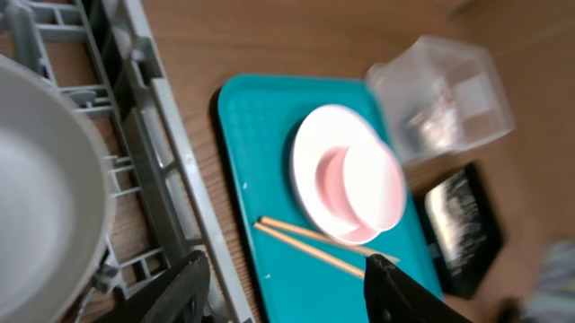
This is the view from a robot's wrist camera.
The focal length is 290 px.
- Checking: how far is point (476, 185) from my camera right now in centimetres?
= 63.7
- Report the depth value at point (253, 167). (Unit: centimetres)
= 32.4
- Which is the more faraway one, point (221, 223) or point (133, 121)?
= point (221, 223)
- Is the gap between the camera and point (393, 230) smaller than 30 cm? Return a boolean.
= False
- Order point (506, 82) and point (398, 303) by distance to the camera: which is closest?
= point (398, 303)
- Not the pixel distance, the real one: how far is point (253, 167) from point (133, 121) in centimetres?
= 13.9
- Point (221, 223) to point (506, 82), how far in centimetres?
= 103.3
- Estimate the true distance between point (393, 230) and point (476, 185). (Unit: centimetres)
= 32.1
